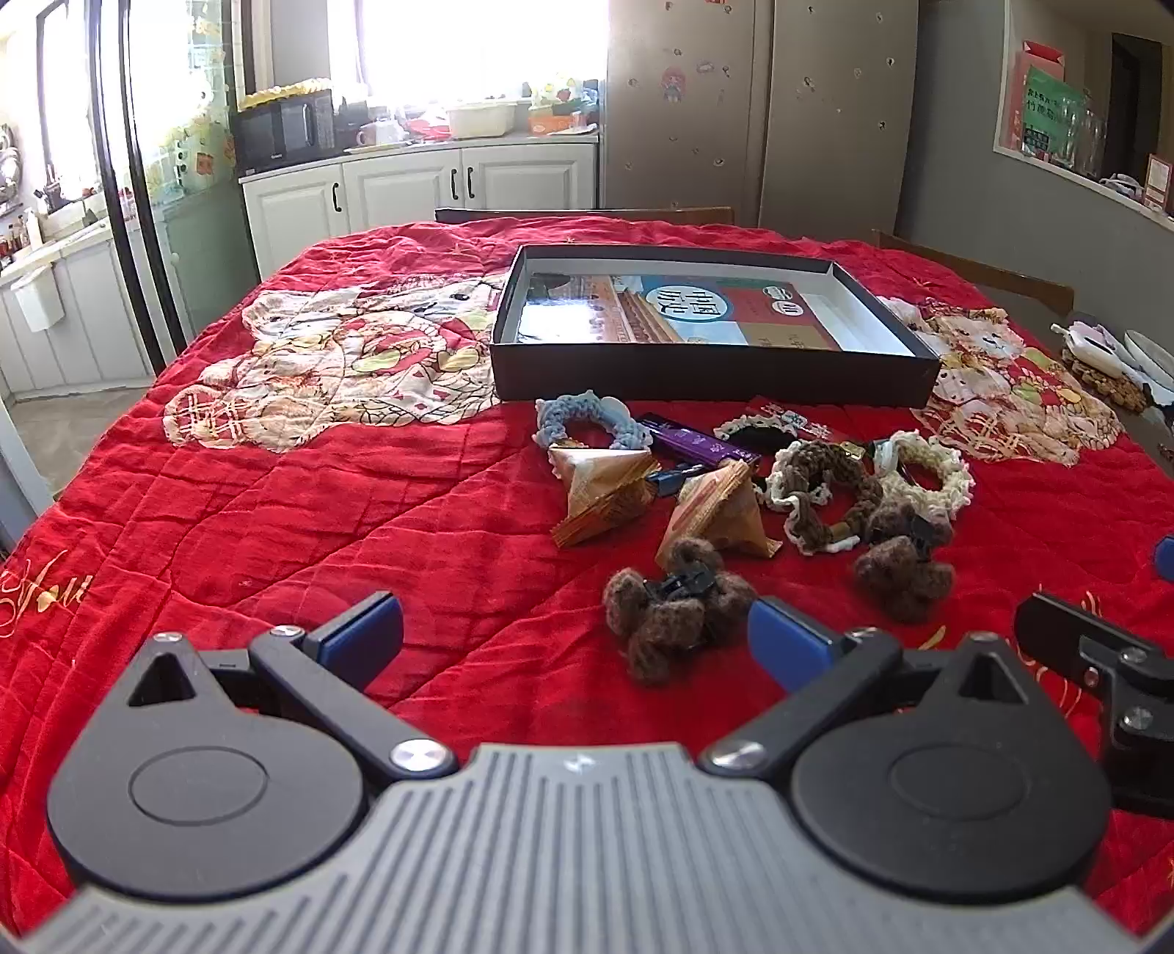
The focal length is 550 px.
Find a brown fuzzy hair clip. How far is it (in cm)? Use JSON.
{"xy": [698, 607], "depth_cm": 19.0}
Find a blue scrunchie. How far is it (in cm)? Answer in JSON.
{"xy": [609, 412], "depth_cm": 31.9}
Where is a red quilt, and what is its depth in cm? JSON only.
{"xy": [234, 538], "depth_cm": 25.3}
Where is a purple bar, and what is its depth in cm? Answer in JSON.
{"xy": [679, 439], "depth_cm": 29.7}
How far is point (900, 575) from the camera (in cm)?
20.4
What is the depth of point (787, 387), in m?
0.34
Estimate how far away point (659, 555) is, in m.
0.24
